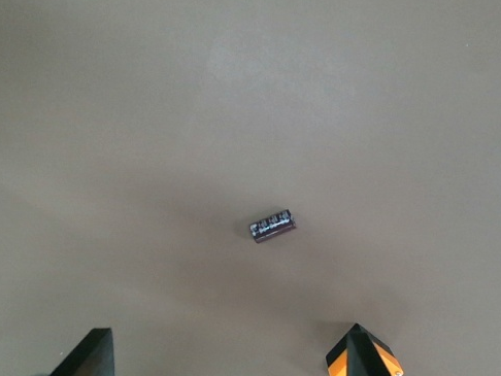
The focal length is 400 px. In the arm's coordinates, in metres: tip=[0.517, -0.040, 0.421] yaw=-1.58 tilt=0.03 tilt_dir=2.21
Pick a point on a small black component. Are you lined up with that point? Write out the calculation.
Small black component: at (263, 230)
Where the gripper would land: (258, 197)
Error right in the image ≈ 0.006 m
Error up in the image ≈ -0.044 m
Image right, in the arm's axes = (cos(yaw), sin(yaw)) = (cos(-1.58), sin(-1.58)) = (-0.009, -1.000)
Image up, in the arm's axes = (-sin(yaw), cos(yaw)) = (1.000, -0.009)
Move = error right * image right + error up * image up = 0.006 * (-0.009, -1.000) + (-0.044) * (1.000, -0.009) = (-0.044, -0.006) m
Target = tip + move = (0.517, -0.040) + (-0.044, -0.006) = (0.473, -0.046) m
Distance to move = sqrt((-0.044)^2 + (-0.006)^2) = 0.044 m
Lined up (within 0.02 m)? 0.044 >= 0.02, so no
